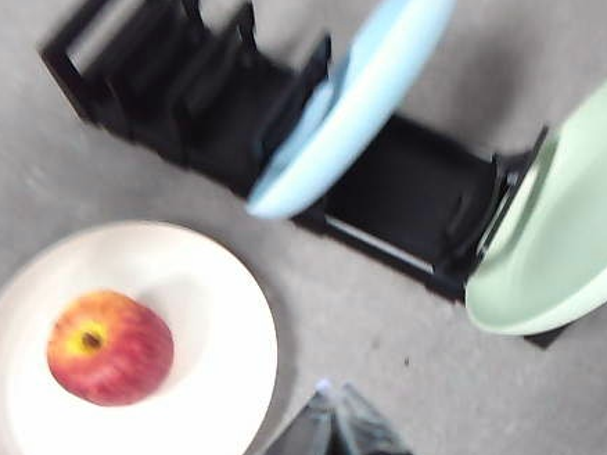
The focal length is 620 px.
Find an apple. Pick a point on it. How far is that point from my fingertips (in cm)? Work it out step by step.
Where the fingertips would meet: pixel (334, 404), depth ≈ 13.4 cm
Apple: pixel (112, 348), depth ≈ 36.6 cm
Forward = object depth - fingertip depth = 36.6 - 13.4 = 23.2 cm
Right of the fingertips ≈ -13.0 cm
Down from the fingertips ≈ 1.2 cm
Straight-line distance = sqrt(forward^2 + right^2 + down^2) = sqrt(23.2^2 + (-13.0)^2 + 1.2^2) = 26.6 cm
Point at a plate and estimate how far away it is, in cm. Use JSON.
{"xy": [193, 397], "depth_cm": 42.2}
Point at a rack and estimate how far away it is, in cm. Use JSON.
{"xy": [215, 99], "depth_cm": 48.9}
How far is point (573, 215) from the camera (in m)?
0.385
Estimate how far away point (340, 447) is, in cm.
10.8
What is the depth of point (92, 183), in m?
0.487
